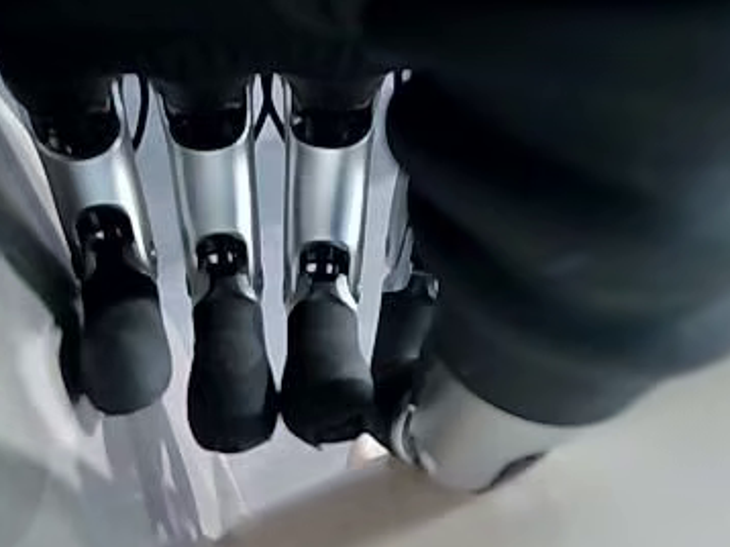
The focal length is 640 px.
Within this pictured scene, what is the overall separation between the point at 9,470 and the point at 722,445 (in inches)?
4.48

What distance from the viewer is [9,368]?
9.2 cm

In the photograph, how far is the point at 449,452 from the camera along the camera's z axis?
110 mm

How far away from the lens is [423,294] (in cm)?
13.9

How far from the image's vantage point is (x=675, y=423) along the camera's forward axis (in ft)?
0.39

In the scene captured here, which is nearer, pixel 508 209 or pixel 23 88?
pixel 508 209

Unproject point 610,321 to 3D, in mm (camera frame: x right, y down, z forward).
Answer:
(25, 5, 71)

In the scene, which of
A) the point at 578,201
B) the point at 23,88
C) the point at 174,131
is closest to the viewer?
the point at 578,201

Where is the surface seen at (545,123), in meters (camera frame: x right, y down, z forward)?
(0.015, -0.013, 0.060)

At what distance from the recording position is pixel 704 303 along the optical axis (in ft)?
0.22

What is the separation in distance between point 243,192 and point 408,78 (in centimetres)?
7.6

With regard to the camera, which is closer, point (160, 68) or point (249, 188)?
point (160, 68)

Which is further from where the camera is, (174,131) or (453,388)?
(174,131)

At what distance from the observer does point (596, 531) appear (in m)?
0.11

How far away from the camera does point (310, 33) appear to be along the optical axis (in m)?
0.07

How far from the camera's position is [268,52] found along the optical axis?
0.08 m

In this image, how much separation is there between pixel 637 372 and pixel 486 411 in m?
0.03

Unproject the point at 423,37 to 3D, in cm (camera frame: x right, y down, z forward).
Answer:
(0.5, -2.0, 6.0)

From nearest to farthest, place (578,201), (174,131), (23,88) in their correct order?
(578,201)
(23,88)
(174,131)

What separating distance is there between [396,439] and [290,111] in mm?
68

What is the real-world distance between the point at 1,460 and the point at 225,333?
5.7 cm

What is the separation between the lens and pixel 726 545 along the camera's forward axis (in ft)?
0.36

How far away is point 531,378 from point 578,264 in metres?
0.02
